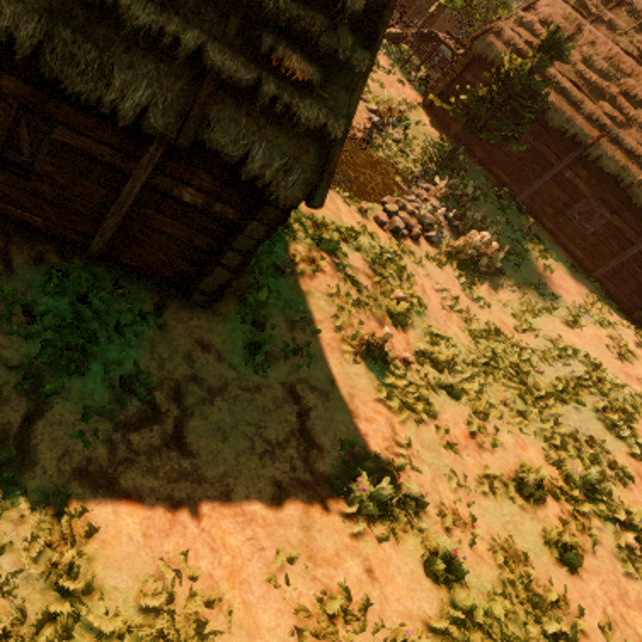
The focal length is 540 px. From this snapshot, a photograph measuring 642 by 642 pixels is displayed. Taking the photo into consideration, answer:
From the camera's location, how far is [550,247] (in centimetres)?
2198

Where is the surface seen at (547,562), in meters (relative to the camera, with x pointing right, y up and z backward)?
(3.41, -3.63, -9.79)

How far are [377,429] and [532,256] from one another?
1344 centimetres

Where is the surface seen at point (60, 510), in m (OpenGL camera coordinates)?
(-3.03, -2.14, -6.35)

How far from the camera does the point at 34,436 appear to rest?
21.9 ft

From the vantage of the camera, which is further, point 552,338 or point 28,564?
point 552,338

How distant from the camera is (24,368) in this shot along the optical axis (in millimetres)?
6916

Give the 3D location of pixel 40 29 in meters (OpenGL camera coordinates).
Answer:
(-3.20, 3.31, -5.41)

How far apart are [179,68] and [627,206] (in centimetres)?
1974

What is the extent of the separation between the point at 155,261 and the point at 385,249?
7.62 metres

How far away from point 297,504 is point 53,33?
6834 millimetres

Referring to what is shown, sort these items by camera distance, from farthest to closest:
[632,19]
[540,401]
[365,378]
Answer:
[632,19]
[540,401]
[365,378]

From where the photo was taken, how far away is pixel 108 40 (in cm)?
594

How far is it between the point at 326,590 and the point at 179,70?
6.64 meters

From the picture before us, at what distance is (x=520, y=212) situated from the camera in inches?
897

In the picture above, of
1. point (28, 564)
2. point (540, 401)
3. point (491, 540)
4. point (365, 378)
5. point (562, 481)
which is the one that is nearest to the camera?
point (28, 564)

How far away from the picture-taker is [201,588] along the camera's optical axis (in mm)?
6326

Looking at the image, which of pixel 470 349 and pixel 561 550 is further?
pixel 470 349

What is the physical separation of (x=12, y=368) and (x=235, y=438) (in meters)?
3.35

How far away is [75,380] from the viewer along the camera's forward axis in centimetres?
740

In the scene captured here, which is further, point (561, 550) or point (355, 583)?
point (561, 550)

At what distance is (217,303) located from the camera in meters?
10.1

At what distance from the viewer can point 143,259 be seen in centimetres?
905
